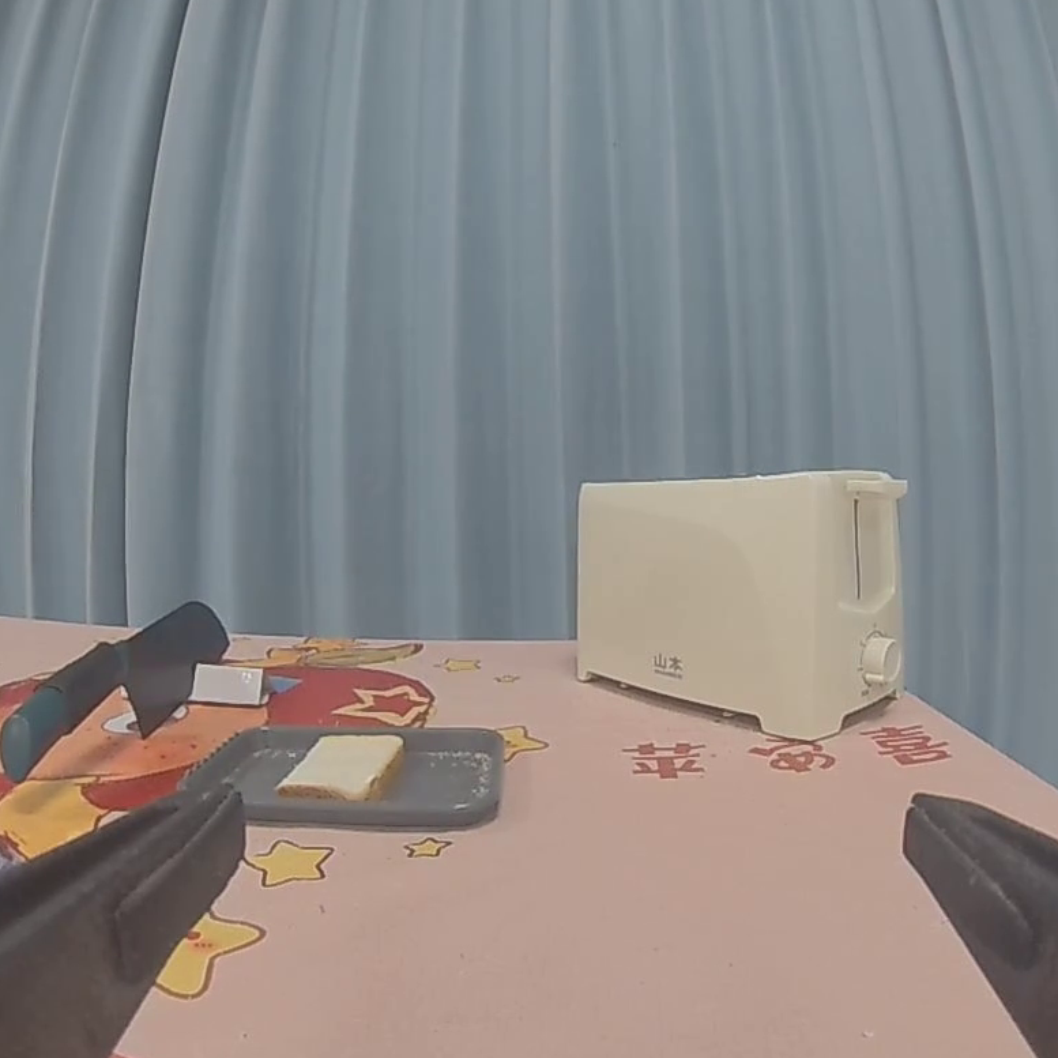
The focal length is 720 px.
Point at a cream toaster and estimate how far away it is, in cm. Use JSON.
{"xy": [748, 597], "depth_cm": 42.1}
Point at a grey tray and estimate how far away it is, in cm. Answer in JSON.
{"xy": [448, 778], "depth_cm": 34.2}
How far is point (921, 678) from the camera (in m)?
1.149
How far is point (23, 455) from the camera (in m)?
1.232
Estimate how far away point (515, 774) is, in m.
0.359
